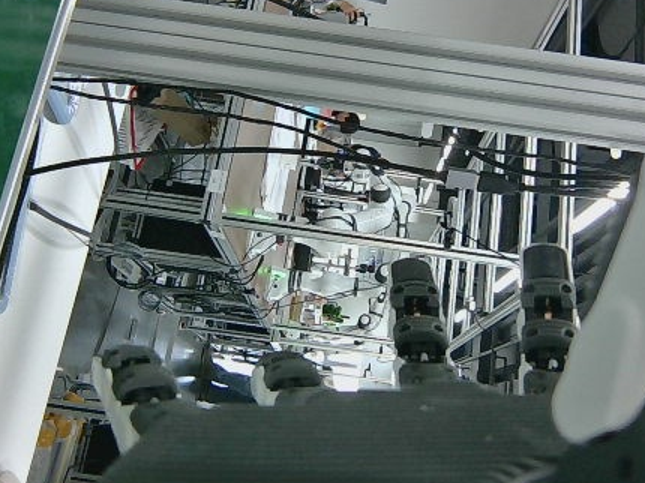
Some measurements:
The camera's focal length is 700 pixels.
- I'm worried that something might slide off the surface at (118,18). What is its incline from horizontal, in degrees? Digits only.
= 87
